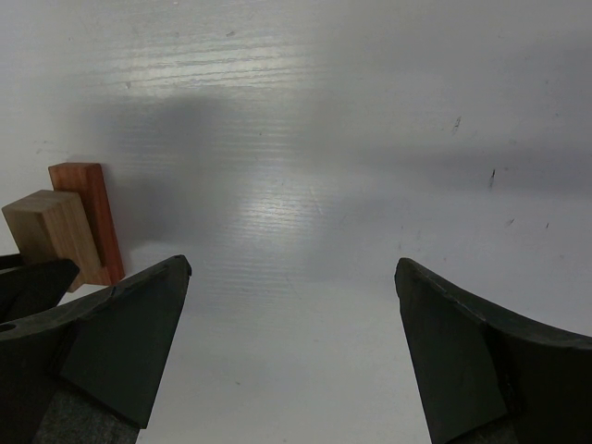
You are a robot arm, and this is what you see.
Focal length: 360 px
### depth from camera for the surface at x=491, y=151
It's about 7.8 inches away.

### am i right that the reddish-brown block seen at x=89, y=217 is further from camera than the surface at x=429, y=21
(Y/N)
Y

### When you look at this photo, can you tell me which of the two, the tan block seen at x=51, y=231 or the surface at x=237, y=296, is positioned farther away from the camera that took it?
Probably the surface at x=237, y=296.

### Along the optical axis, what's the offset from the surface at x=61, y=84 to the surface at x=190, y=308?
1.8 inches more distance.

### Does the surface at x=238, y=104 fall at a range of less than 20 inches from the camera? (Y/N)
Y

